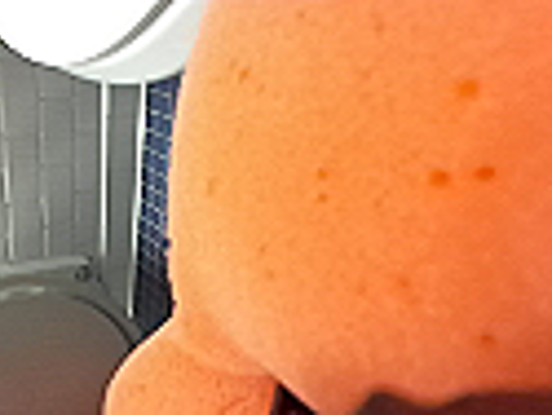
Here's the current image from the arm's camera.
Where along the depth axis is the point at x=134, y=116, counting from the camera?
40.9 inches.
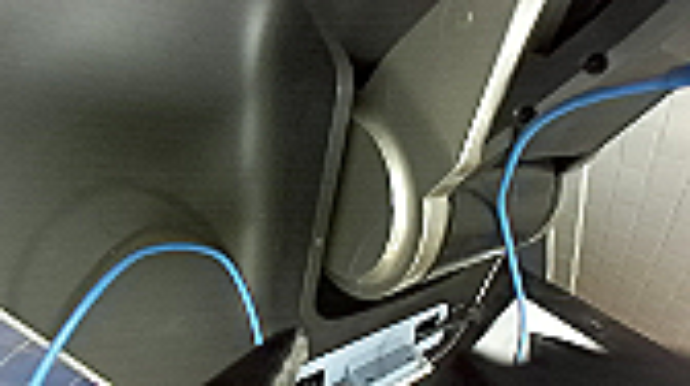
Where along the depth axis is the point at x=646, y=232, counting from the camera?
47.0 inches.
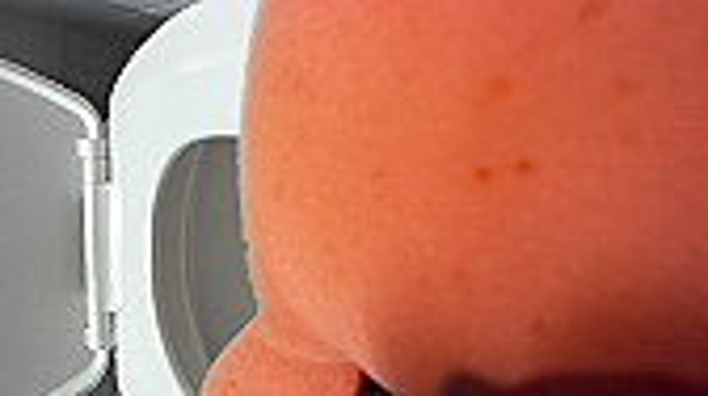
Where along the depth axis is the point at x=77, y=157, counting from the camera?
13.9 inches.
